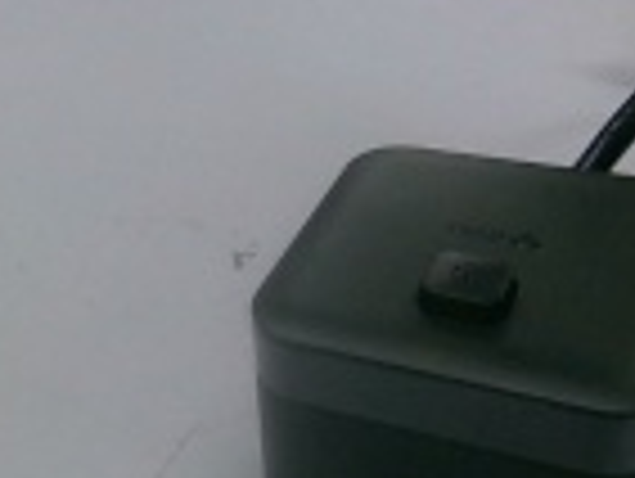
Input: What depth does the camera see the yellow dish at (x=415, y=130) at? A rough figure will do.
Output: There isn't a yellow dish in this view.
Input: Has the surface at (x=285, y=439) got more than 10 centimetres of space between it and the camera?
Output: yes
Input: Where along the depth axis is the surface at (x=42, y=372), counting from the camera? A rough figure will do.
Output: 22 centimetres.
